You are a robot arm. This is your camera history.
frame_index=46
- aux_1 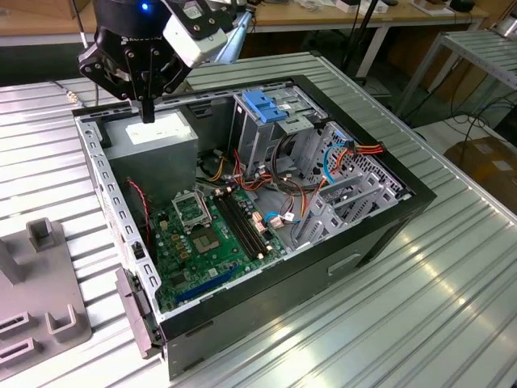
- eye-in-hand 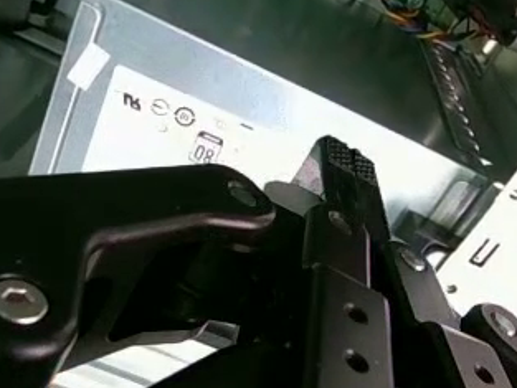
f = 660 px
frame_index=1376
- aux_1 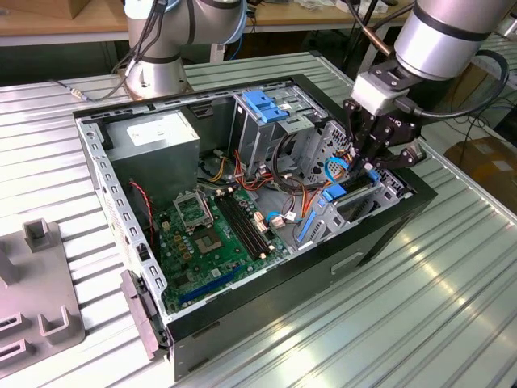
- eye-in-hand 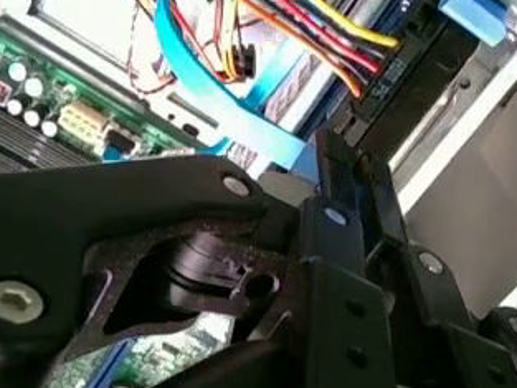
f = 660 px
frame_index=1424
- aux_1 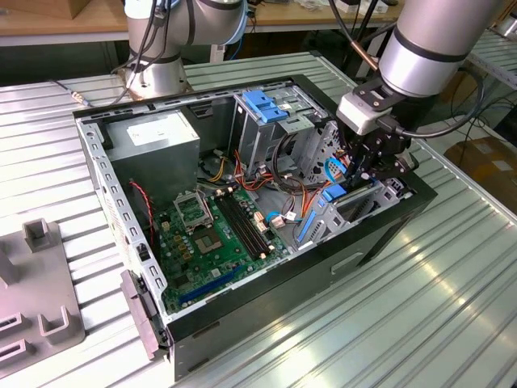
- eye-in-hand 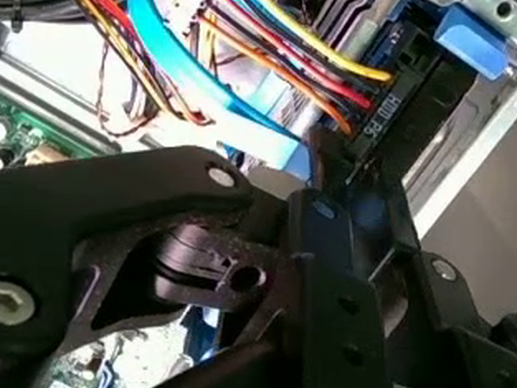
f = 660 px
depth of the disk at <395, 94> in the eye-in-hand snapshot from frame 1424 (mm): 152
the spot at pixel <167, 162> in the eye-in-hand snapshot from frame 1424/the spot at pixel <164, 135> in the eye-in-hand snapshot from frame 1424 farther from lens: spot at pixel <164, 135> in the eye-in-hand snapshot from frame 1424
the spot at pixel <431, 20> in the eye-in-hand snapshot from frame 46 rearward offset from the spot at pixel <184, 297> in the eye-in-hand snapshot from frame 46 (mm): 217
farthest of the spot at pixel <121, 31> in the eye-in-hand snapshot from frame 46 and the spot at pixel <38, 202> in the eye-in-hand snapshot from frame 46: spot at pixel <121, 31> in the eye-in-hand snapshot from frame 46
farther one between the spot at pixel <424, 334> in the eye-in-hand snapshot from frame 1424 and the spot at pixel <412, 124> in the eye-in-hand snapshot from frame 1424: spot at pixel <412, 124> in the eye-in-hand snapshot from frame 1424
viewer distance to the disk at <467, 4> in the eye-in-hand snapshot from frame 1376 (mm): 154
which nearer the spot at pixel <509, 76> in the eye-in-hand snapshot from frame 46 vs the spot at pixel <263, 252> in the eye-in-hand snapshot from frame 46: spot at pixel <263, 252> in the eye-in-hand snapshot from frame 46
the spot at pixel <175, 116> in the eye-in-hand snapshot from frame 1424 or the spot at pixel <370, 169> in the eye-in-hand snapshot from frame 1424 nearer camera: spot at pixel <370, 169> in the eye-in-hand snapshot from frame 1424
